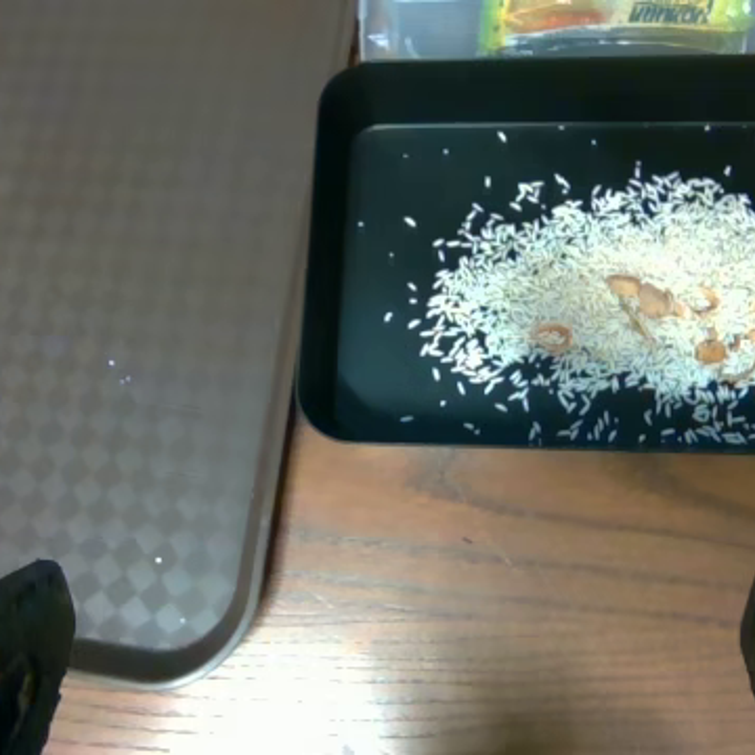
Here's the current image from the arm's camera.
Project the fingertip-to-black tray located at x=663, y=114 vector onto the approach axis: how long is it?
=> 29.8 cm.
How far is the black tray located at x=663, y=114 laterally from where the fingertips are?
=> Right by 13.3 cm.
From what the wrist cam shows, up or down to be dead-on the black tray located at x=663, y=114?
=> Up.
